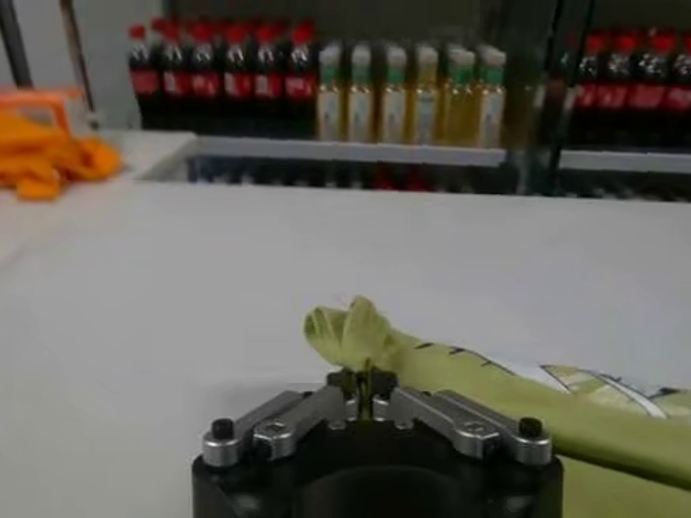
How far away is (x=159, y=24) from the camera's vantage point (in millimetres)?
1068

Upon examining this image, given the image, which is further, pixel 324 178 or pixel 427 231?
pixel 324 178

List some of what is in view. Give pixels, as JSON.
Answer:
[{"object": "shirt", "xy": [360, 338]}]

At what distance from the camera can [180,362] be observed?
0.991 feet

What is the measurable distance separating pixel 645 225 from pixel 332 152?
68.1 centimetres

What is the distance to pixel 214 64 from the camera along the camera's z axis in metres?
1.01

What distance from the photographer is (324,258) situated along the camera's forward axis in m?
0.43

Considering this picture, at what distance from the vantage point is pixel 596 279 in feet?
1.37

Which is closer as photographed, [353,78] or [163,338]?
[163,338]

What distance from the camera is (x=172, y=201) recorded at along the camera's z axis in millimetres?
544

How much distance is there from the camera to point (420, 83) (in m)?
1.02

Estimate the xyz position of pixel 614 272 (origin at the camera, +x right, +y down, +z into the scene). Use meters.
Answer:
(0.247, 0.012, 0.431)

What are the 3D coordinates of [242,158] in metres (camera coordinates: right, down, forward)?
(-0.278, -0.271, 1.248)

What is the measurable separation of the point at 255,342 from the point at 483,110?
0.89 metres

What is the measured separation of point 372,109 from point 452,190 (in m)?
0.35

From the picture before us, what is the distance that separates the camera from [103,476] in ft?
0.74

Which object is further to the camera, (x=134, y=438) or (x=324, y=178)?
(x=324, y=178)

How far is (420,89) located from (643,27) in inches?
25.90
